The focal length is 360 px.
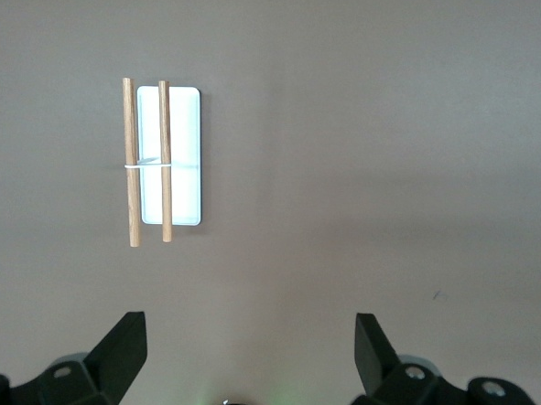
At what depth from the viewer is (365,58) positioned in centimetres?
58.9

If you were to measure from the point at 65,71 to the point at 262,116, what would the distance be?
0.345 m

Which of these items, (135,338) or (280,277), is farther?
(280,277)

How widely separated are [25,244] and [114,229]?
0.175m

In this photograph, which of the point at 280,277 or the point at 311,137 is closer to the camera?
the point at 311,137

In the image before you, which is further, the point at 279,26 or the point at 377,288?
the point at 377,288

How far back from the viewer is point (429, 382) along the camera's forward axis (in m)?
0.100

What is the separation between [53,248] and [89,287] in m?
0.099

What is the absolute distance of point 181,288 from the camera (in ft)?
2.207

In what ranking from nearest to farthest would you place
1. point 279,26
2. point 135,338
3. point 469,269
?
point 135,338 < point 279,26 < point 469,269

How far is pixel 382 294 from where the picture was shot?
668 mm

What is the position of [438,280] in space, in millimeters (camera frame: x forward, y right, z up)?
(661, 314, -146)

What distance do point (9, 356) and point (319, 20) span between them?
2.826 feet

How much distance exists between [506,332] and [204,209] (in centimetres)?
62.4

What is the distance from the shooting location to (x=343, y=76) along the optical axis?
1.952ft

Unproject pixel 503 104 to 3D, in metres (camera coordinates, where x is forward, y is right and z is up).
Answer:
(0.599, 0.400, 0.168)

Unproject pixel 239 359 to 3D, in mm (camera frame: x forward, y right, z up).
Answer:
(699, -61, -311)

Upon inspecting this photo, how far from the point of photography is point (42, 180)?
63.8 cm

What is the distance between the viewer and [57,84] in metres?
0.606

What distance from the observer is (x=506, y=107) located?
600 mm

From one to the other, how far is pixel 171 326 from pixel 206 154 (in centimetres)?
34.1

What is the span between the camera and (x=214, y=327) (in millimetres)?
687

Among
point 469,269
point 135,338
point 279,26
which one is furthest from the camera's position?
point 469,269
